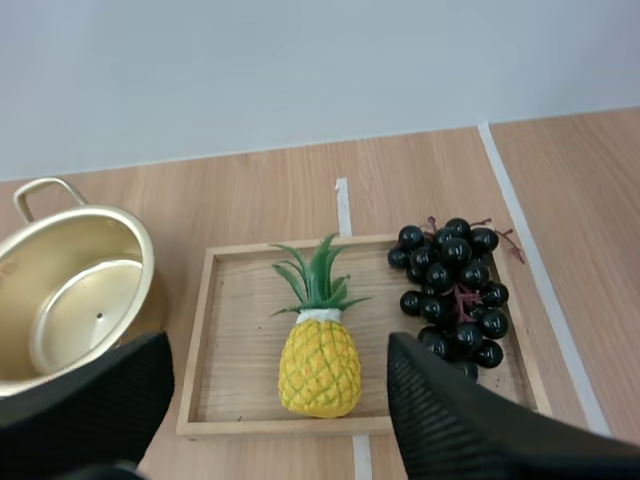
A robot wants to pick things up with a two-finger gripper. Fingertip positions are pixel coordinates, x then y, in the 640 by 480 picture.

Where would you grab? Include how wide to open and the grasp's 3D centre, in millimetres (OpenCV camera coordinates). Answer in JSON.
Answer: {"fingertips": [[276, 334], [365, 323]], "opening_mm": 67, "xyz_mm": [-2, 63, 288]}

